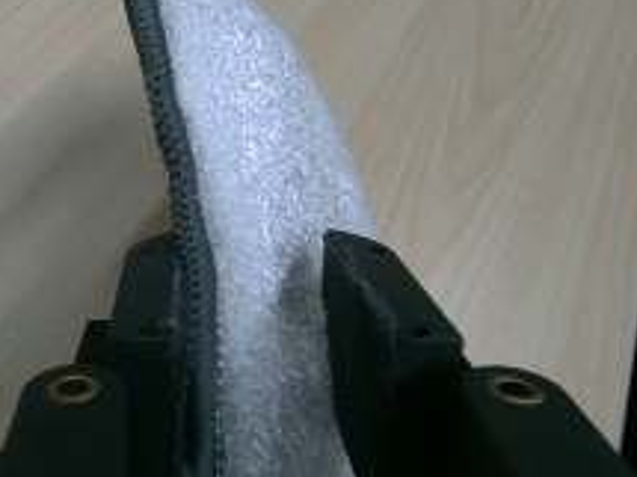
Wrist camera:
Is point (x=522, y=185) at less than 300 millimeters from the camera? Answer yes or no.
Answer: yes
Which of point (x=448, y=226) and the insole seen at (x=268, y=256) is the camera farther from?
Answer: point (x=448, y=226)
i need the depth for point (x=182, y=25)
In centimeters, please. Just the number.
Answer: 13.1
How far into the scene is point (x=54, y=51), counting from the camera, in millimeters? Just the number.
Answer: 174
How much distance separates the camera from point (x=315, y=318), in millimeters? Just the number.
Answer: 115
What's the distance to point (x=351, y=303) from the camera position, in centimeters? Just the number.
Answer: 9.4
